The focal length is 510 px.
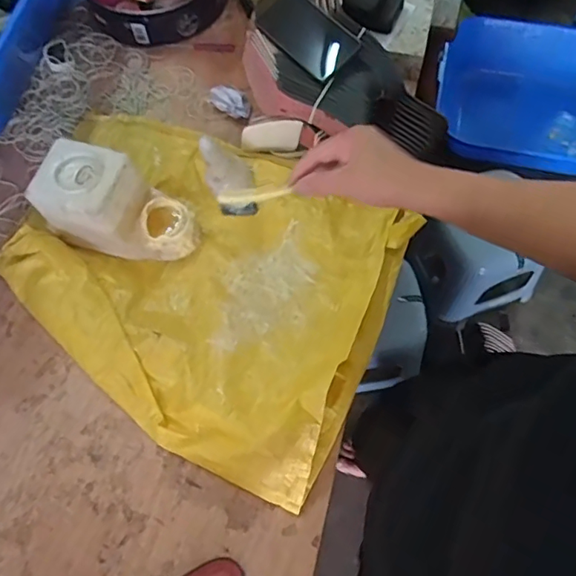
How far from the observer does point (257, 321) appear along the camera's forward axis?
0.687 metres

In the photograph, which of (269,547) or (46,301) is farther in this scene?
(46,301)

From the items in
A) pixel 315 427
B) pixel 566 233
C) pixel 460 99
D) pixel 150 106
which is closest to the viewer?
pixel 566 233

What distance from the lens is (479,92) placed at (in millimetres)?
1697

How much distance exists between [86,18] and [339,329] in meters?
0.789

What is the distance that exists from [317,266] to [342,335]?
11.5cm

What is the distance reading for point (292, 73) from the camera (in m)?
0.711

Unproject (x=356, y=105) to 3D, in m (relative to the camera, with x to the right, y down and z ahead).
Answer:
(0.093, -0.248, 0.698)

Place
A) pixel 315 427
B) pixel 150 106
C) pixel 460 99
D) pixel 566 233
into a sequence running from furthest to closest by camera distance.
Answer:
1. pixel 460 99
2. pixel 150 106
3. pixel 315 427
4. pixel 566 233

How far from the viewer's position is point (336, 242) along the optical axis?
735mm

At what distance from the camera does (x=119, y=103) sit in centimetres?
88.2

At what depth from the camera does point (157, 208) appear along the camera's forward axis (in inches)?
28.94

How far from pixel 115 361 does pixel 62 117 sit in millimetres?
463

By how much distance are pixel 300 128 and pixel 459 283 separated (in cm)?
78.1

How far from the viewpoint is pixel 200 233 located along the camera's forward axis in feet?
2.560

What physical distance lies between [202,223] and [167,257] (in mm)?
79

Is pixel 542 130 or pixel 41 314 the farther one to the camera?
pixel 542 130

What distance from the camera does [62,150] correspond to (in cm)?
70.9

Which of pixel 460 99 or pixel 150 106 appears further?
pixel 460 99

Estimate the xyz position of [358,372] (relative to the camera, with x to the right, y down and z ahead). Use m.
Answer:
(0.091, 0.111, 0.670)

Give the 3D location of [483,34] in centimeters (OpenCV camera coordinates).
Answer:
(61.4, -79.5, 161.4)

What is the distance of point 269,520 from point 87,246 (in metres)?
0.463

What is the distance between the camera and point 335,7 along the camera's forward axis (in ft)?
2.449
